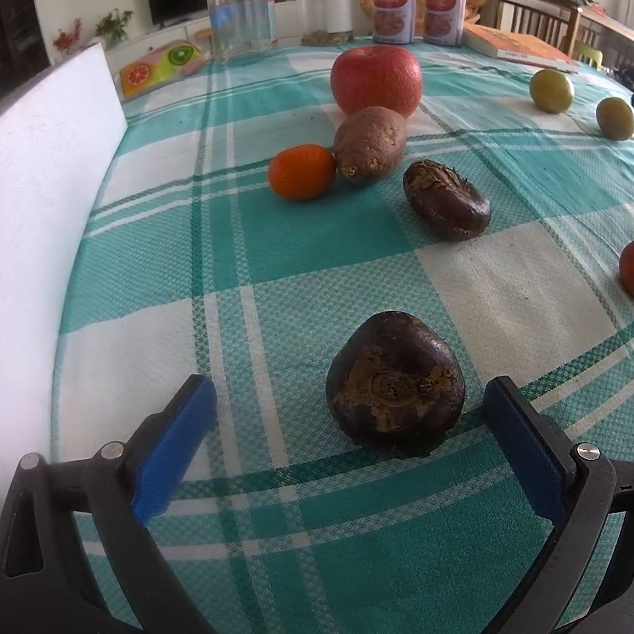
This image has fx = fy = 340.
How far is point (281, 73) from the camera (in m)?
0.314
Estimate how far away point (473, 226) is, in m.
0.141
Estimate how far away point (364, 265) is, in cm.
14.7
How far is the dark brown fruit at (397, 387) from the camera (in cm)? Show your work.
Real span ≈ 3.8 cm
Edge pixels: (355, 442), (438, 335)
Span in pixels = √((438 - 355)² + (442 - 335)²) = 135 px
Distance from the camera = focal length · real span / span in pixels = 340 · 3.8 / 135 = 9.6 cm
